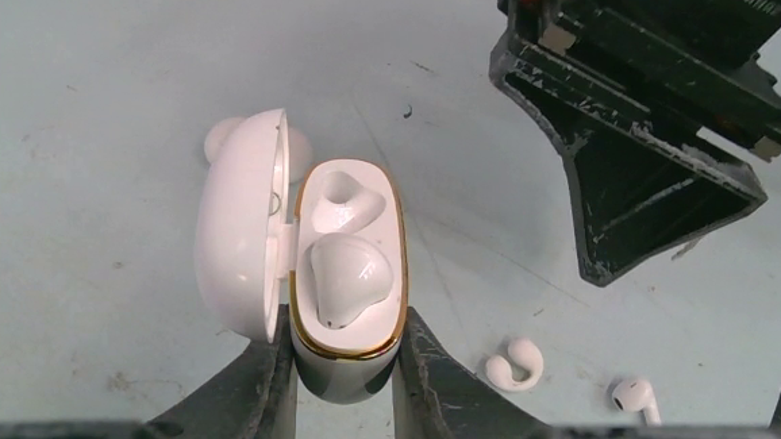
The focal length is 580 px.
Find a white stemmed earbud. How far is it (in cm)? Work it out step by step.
Position in the image: (347, 261)
Edge pixels: (346, 234), (358, 314)
Apparent size = √((358 − 346)² + (314 − 234)²) = 81 px
Physical size ≈ 1.5 cm
Depth = focal length × physical size / apparent size = 580 × 1.5 / 81 = 10.7 cm
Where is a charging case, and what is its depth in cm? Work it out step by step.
Position in the image: (252, 246)
Edge pixels: (203, 195), (404, 314)
Apparent size = √((404 − 203)² + (314 − 195)²) = 234 px
Physical size ≈ 4.3 cm
Depth = focal length × physical size / apparent size = 580 × 4.3 / 234 = 10.7 cm
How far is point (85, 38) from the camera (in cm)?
44.6
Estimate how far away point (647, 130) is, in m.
0.184
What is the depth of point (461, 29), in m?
0.434
